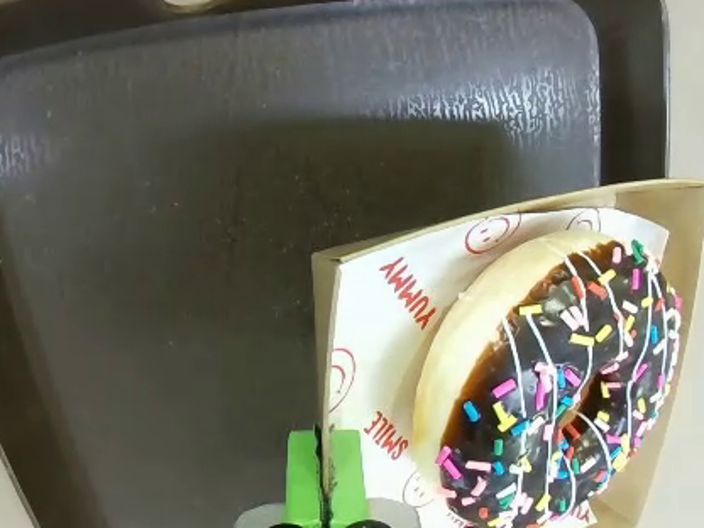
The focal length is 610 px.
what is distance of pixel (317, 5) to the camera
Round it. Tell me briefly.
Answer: Along the camera's viewing axis, pixel (317, 5) is 21cm out.
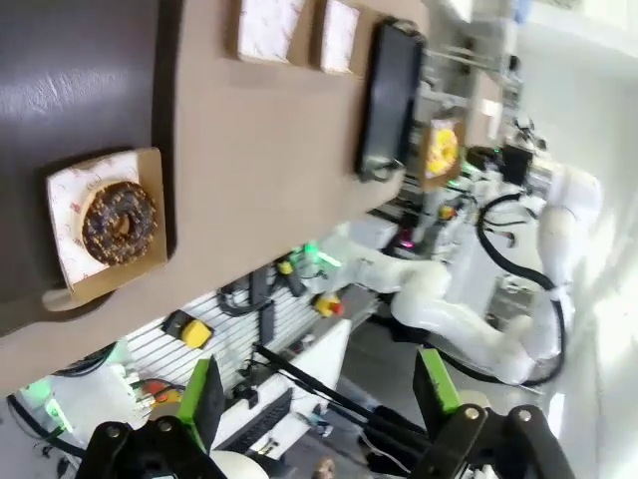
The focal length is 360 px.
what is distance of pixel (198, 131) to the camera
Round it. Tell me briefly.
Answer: Along the camera's viewing axis, pixel (198, 131) is 42cm out.
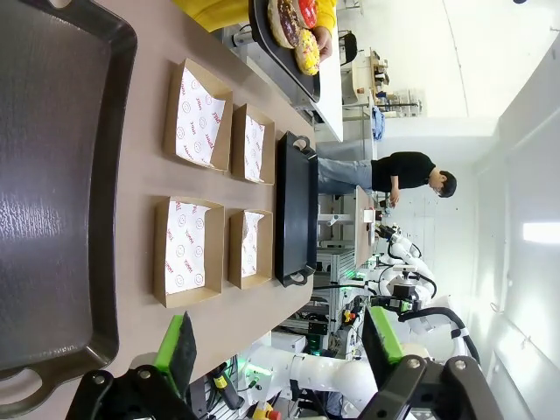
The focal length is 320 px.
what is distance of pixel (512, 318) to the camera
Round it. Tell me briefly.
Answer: Along the camera's viewing axis, pixel (512, 318) is 303cm out.
